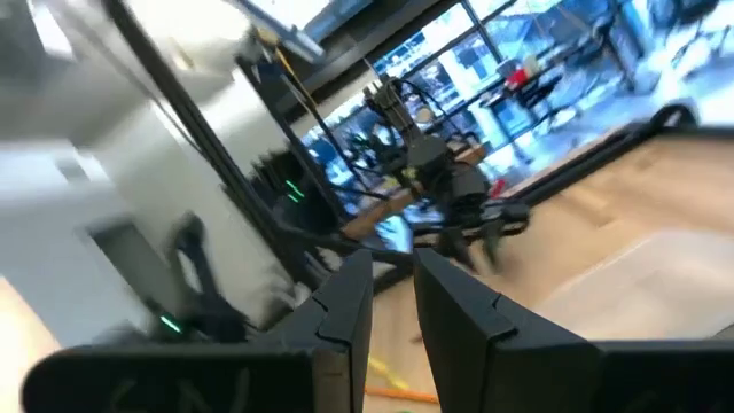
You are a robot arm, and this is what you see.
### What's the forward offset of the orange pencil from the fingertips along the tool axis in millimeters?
Approximately 255 mm.

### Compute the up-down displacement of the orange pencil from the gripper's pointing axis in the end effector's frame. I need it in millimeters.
Around 323 mm down, I think.

